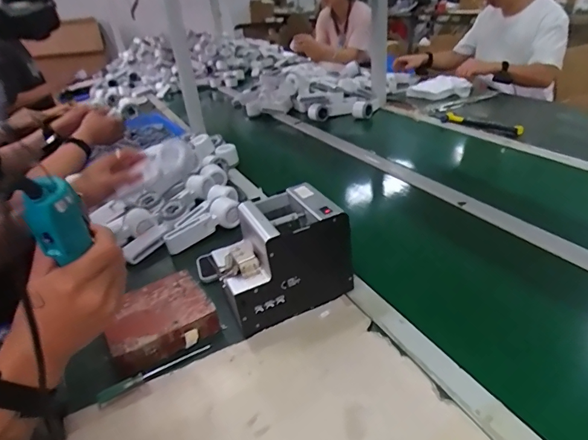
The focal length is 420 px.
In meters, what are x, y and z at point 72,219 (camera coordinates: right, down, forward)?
(-0.195, 0.000, 0.370)

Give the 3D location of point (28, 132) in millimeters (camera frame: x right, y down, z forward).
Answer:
(-793, -260, 1253)

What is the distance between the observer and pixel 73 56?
6.753 feet

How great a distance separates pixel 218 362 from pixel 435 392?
274 mm

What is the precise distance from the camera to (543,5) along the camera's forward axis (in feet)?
4.660

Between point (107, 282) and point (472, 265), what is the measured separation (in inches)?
28.06

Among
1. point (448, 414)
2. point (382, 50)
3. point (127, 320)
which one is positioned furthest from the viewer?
point (382, 50)

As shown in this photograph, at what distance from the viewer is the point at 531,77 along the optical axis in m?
1.453

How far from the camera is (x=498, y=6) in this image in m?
1.517

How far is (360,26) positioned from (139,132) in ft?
4.122

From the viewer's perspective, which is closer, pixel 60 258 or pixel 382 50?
pixel 60 258

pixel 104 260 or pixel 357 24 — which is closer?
pixel 104 260

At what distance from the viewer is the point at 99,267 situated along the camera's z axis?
38.4 centimetres

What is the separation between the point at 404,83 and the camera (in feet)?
5.336

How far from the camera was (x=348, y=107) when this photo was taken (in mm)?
1436

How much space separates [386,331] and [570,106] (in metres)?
1.452

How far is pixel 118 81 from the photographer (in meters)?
1.907

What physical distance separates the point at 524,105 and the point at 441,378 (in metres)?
1.486

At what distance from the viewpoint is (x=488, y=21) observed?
1.587m

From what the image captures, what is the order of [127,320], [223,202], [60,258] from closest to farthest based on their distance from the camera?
[60,258] < [127,320] < [223,202]

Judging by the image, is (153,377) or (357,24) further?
(357,24)

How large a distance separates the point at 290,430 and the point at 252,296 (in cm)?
17.2

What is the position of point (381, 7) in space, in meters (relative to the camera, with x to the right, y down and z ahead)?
(0.270, -0.659, 1.301)
